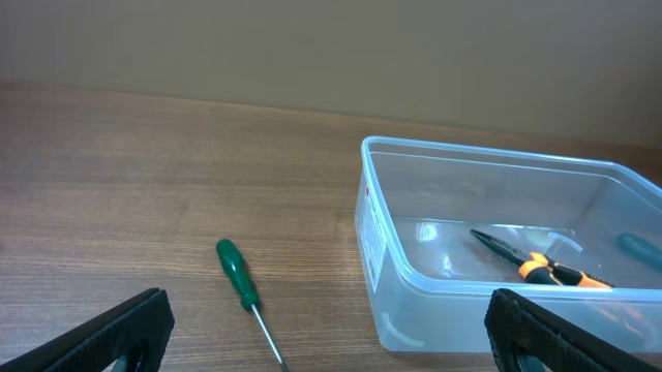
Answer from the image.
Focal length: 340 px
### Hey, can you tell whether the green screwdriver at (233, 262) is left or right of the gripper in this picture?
left

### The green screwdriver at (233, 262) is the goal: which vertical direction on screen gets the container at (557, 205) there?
down

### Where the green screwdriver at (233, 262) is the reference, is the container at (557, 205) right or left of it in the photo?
right

